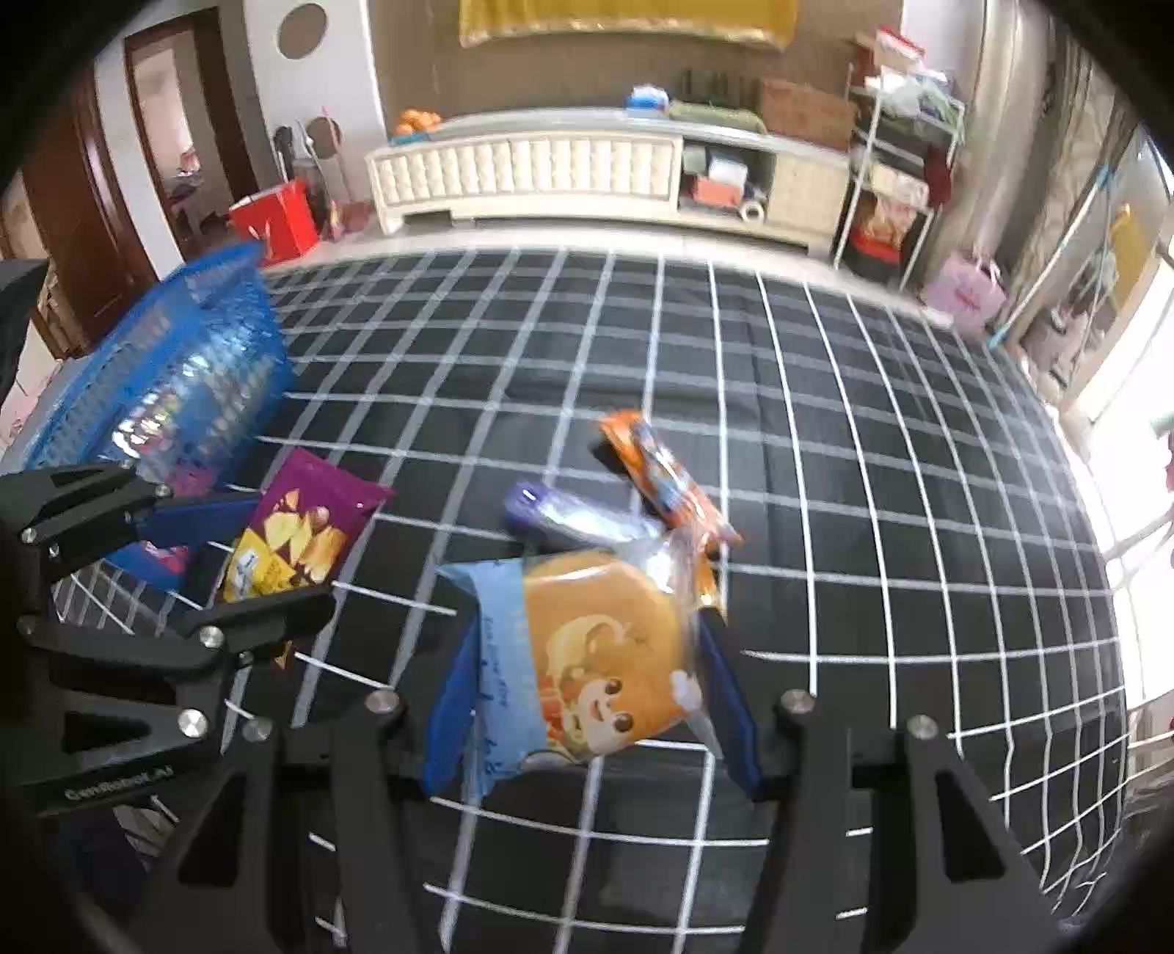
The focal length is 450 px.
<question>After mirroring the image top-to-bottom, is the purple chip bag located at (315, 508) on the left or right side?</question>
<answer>left</answer>
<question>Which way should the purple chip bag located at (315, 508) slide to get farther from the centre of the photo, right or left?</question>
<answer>left</answer>
